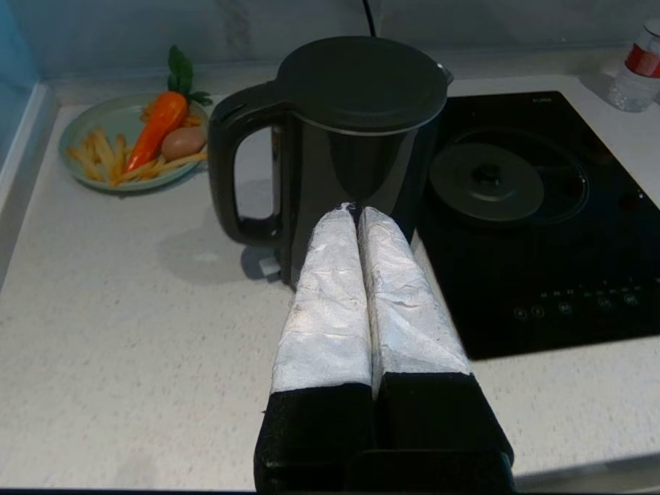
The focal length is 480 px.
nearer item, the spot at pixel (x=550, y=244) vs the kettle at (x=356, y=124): the kettle at (x=356, y=124)
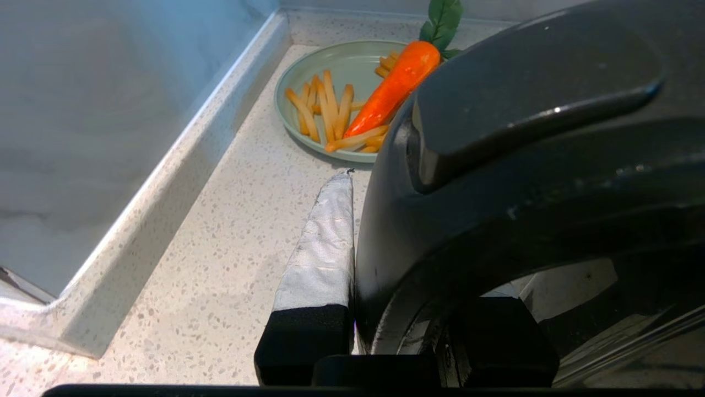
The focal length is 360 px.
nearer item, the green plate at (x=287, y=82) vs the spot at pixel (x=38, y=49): the spot at pixel (x=38, y=49)
